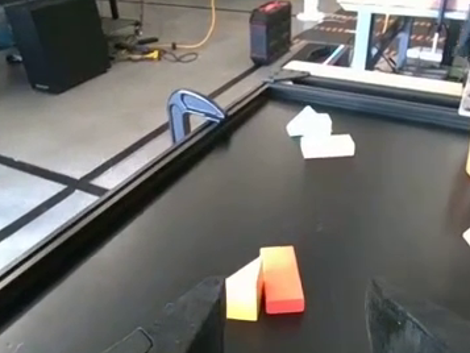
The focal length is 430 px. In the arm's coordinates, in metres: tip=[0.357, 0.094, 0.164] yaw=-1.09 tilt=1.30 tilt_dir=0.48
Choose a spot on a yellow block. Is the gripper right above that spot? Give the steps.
Yellow block: pixel (245, 294)
Spot straight below the gripper: below the picture
Gap right in the picture ≈ -0.029 m
Gap up in the picture ≈ 0.150 m
Picture right, in the arm's axes = (cos(yaw), sin(yaw)) = (cos(-1.09), sin(-1.09)) = (0.462, -0.887)
Picture up, in the arm's axes = (-sin(yaw), cos(yaw)) = (0.887, 0.462)
Move = gap right × picture right + gap up × picture up = -0.029 × (0.462, -0.887) + 0.150 × (0.887, 0.462) = (0.120, 0.095) m
New position = tip + move = (0.357, 0.094) + (0.120, 0.095) = (0.477, 0.189) m
Distance to move = √(0.120² + 0.095²) = 0.153 m
Lined up (within 0.02 m)? 0.153 ≥ 0.02, so no
